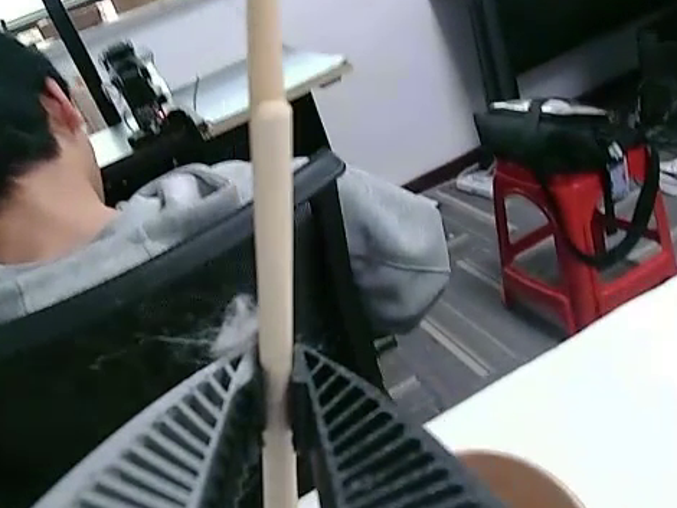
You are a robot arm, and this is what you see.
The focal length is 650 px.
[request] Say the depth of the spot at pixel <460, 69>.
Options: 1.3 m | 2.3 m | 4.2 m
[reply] 2.3 m
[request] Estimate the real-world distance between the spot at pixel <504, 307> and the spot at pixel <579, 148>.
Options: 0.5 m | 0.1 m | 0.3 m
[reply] 0.5 m
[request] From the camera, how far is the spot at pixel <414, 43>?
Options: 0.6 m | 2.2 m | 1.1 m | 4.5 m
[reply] 2.2 m
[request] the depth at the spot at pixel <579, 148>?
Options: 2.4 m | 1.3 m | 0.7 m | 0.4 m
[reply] 1.3 m
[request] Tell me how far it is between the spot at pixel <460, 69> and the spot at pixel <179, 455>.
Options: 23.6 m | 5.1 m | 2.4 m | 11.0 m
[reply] 2.4 m
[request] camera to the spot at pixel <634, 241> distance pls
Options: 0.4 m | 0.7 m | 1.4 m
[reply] 1.4 m
